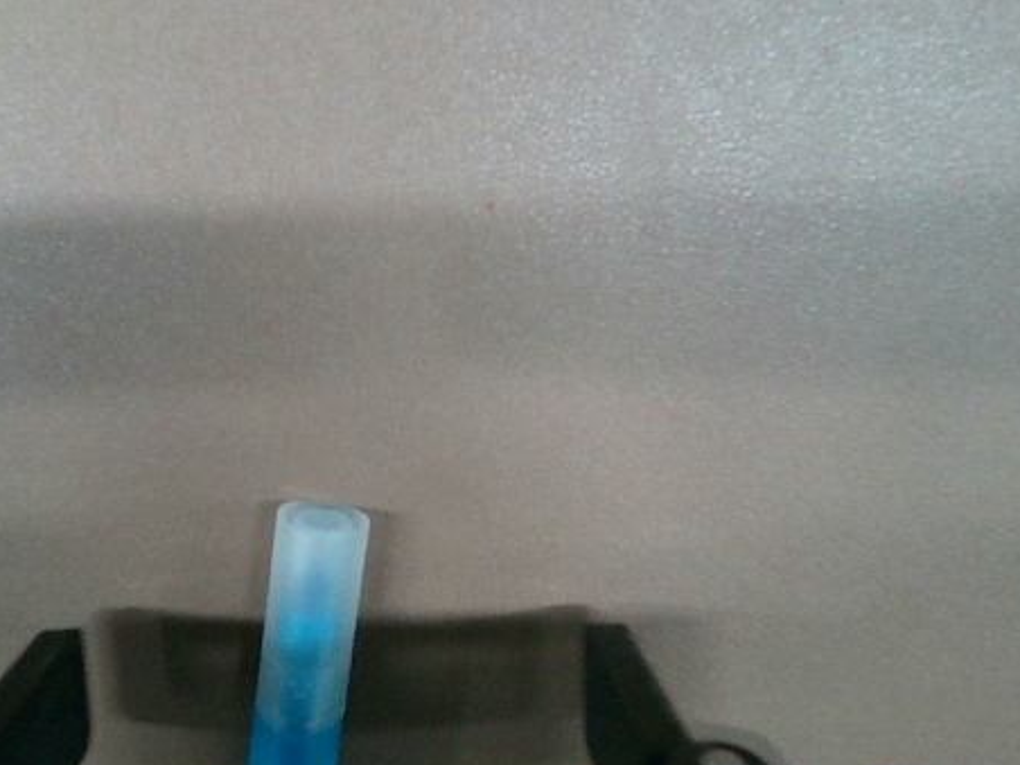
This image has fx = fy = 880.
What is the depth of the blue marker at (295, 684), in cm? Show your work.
Real span ≈ 1.5 cm
Opposite edges: (257, 680), (345, 691)
Span in the image = sqrt((345 - 257)^2 + (691 - 680)^2) = 89 px
Distance = focal length * real span / span in the image = 880 * 1.5 / 89 = 14.8 cm
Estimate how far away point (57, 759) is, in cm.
13.6
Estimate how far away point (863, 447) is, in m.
0.145
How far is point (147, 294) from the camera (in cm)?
14.4
